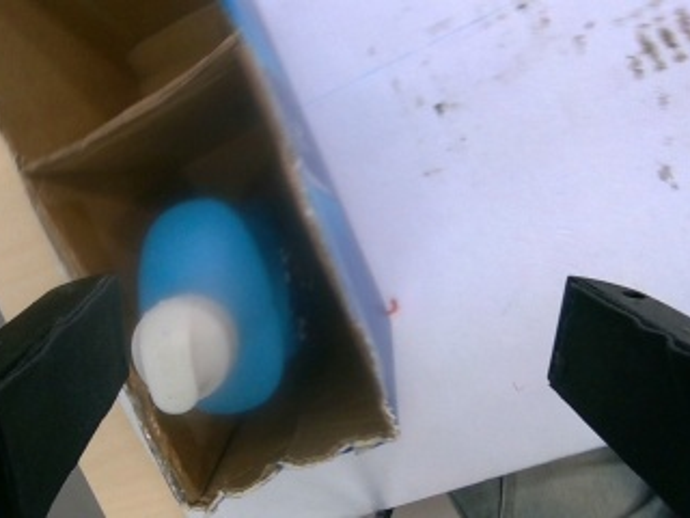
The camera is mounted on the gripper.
Query: Gust hitting the white cap at (x=186, y=335) on its outward-facing side: would it move left or right in the photo?
Options: right | left
Result: right
Query: For someone standing behind the camera and looking the same way, is the box at (x=141, y=108) to their right or left?
Options: left | right
Result: left
Query: Sweeping your eyes across from the left edge, would the bottle at (x=214, y=339) be seen before or after the midpoint?
Options: after | before
Result: before
